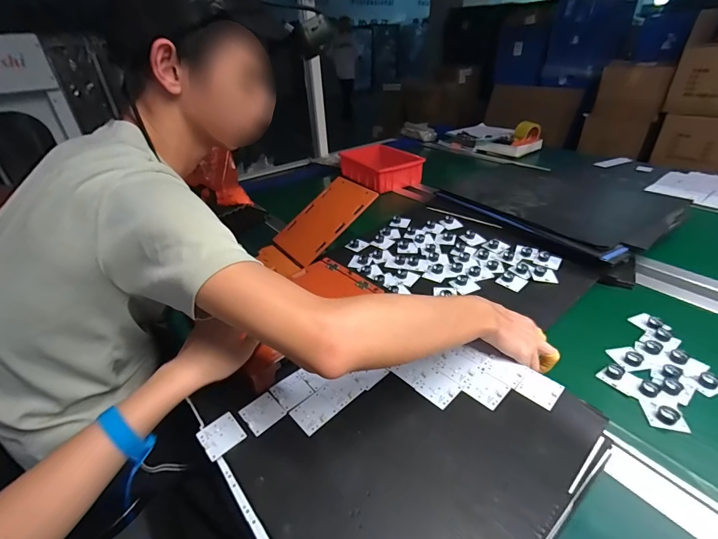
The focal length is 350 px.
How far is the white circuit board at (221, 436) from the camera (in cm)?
43.0
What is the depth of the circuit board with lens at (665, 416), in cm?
47.9
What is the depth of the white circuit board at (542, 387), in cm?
46.0
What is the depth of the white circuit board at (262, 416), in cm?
45.3
